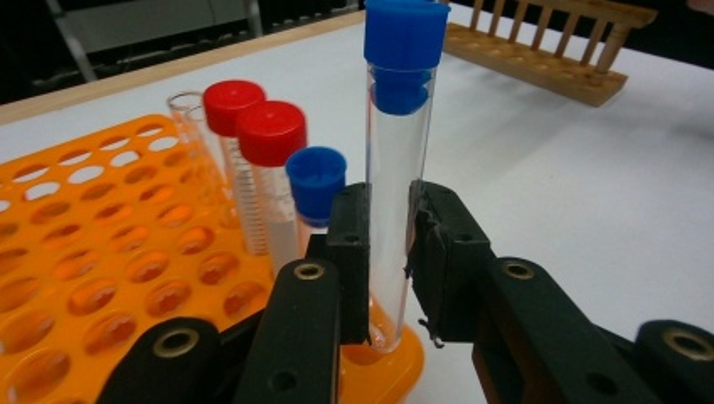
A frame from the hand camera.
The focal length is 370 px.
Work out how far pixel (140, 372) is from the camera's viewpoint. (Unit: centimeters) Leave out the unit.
5.2
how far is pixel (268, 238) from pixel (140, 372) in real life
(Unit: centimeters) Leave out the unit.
8.6
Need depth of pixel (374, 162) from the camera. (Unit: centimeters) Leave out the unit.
7.7
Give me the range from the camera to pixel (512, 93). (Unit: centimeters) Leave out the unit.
39.3
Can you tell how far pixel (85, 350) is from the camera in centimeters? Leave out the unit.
13.3
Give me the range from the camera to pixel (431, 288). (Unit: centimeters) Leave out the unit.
8.3
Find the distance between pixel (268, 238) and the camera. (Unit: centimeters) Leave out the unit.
13.7
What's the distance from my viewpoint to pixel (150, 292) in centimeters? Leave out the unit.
15.1
